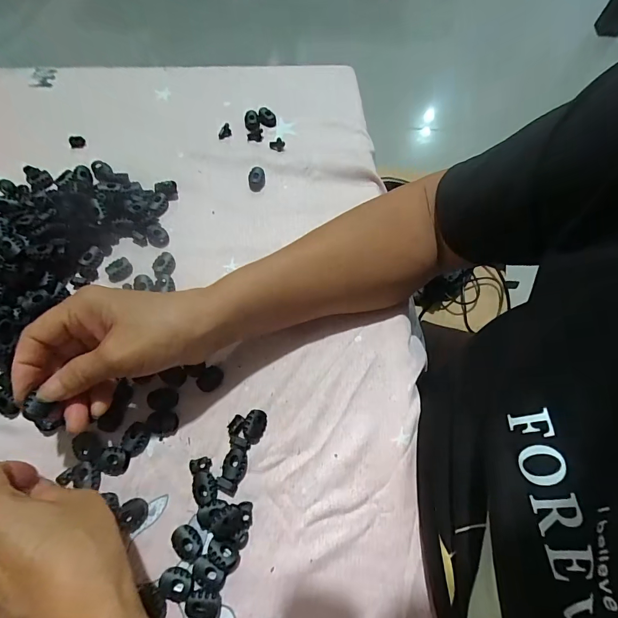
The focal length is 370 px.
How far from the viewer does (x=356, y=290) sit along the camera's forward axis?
1.015 ft

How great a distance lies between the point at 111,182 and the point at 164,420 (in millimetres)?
251

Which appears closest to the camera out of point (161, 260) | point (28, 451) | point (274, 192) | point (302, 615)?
point (302, 615)

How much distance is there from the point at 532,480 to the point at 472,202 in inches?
7.51

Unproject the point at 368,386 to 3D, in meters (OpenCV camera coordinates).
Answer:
(0.050, 0.065, 0.311)

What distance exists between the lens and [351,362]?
0.322 meters

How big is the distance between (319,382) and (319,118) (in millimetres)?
320

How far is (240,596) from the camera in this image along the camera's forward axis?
251mm

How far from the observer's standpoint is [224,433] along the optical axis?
292 mm

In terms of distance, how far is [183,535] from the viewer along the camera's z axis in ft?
0.848

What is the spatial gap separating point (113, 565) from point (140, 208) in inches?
11.60

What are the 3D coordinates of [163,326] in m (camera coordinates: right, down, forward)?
(-0.097, 0.012, 0.245)

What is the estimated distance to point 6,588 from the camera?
0.183 m

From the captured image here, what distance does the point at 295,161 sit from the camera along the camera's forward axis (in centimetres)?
41.1

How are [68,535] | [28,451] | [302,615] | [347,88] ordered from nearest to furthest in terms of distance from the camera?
[68,535]
[302,615]
[28,451]
[347,88]

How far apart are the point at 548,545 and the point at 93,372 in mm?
269

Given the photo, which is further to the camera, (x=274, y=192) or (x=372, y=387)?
(x=274, y=192)

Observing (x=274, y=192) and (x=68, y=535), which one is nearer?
(x=68, y=535)

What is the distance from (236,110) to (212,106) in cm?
2.9

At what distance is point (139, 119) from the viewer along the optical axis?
1.405 ft

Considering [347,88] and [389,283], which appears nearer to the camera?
[389,283]

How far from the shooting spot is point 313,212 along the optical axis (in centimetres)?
38.4

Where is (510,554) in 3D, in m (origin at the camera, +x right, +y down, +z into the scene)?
(0.099, 0.121, 0.182)
